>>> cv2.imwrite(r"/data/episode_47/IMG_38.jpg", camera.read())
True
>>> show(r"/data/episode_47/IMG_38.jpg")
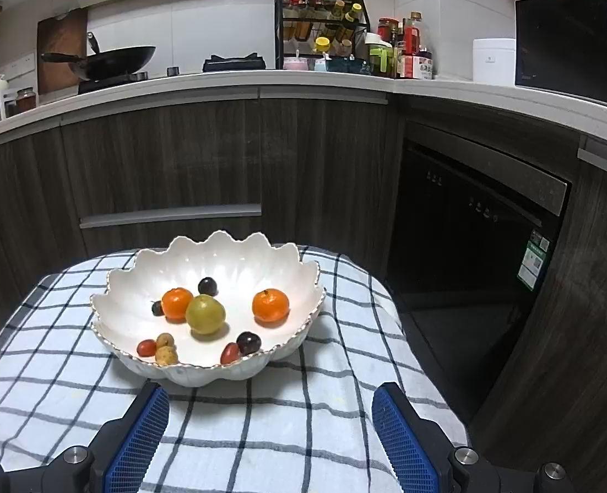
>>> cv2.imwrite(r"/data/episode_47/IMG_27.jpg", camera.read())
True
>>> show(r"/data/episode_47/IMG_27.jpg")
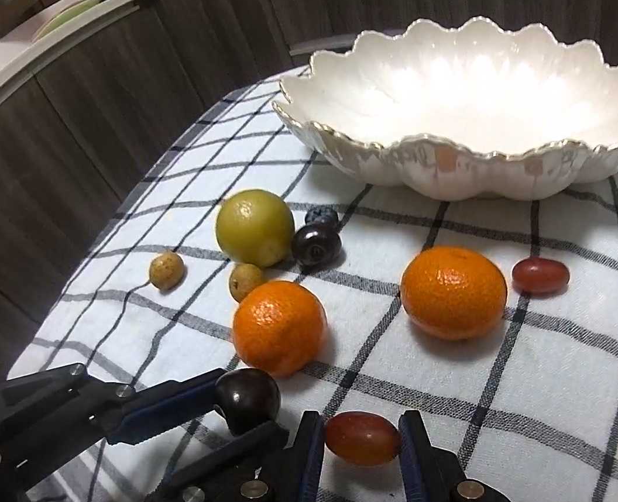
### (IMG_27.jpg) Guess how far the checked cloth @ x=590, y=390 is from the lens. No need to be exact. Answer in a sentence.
The checked cloth @ x=590, y=390 has a depth from the camera of 110 mm.

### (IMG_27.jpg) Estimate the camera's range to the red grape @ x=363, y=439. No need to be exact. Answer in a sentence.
Looking through the camera, the red grape @ x=363, y=439 is about 103 mm away.

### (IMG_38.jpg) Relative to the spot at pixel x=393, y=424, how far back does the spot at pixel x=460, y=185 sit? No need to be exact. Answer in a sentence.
Along the depth axis, the spot at pixel x=460, y=185 lies beyond the spot at pixel x=393, y=424 by 550 mm.

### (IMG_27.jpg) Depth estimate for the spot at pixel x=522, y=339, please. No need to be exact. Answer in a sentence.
The estimated depth of the spot at pixel x=522, y=339 from the camera is 138 mm.

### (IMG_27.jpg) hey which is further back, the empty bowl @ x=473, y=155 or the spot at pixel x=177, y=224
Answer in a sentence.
Between the spot at pixel x=177, y=224 and the empty bowl @ x=473, y=155, the one that lies farther from the camera is the spot at pixel x=177, y=224.

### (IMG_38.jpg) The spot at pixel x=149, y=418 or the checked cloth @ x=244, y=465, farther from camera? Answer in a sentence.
Between the spot at pixel x=149, y=418 and the checked cloth @ x=244, y=465, the object deeper in the scene is the checked cloth @ x=244, y=465.

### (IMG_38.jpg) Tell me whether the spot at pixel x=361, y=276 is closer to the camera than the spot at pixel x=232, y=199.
yes

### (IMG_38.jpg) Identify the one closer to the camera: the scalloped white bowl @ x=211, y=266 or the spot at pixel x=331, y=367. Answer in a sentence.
Of the scalloped white bowl @ x=211, y=266 and the spot at pixel x=331, y=367, the shallower in depth is the spot at pixel x=331, y=367.

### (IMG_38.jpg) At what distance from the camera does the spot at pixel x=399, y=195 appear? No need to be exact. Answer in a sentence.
The spot at pixel x=399, y=195 appears at a camera distance of 961 mm.

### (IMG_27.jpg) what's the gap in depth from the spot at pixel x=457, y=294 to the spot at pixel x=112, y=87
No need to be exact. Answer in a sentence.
The distance from the camera to the spot at pixel x=112, y=87 exceeds that to the spot at pixel x=457, y=294 by 688 mm.

